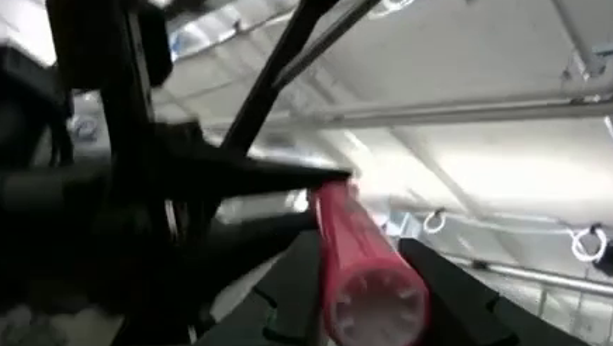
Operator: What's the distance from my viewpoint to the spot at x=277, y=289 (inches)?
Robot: 3.0 inches
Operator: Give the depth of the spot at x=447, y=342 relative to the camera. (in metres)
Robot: 0.069 metres
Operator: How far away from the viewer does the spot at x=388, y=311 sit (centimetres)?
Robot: 7.7 centimetres
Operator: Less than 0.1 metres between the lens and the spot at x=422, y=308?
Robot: yes
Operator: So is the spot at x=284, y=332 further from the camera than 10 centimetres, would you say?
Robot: no
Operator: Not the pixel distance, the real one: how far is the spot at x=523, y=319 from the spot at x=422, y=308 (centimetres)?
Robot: 1.6 centimetres
